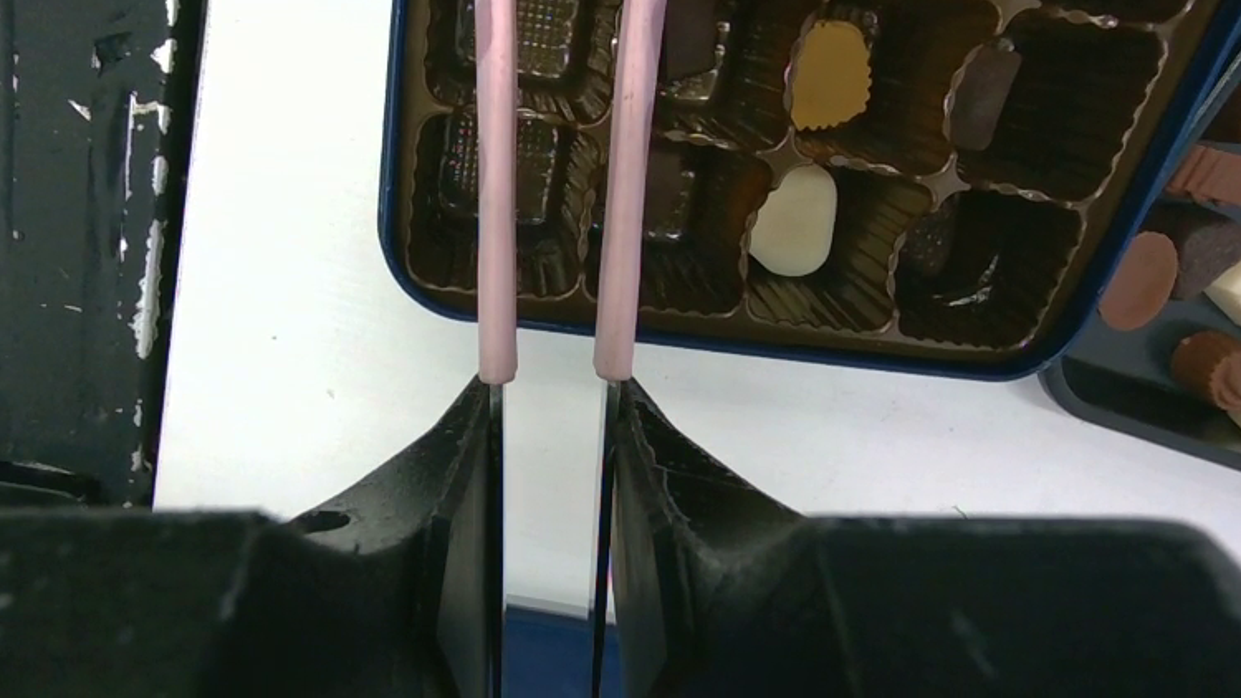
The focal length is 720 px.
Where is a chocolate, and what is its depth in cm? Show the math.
Location: (1217, 363)
Opposite edges: (1208, 402), (1238, 341)
Apparent size = √((1238 - 1208)² + (402 - 341)²) = 68 px
Real size ≈ 2.4 cm
Distance = focal length · real size / apparent size = 720 · 2.4 / 68 = 25.4 cm
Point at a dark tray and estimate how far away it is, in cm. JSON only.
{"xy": [1124, 48], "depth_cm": 17.3}
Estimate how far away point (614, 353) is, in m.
0.131
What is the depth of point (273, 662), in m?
0.040
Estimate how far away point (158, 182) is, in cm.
20.6
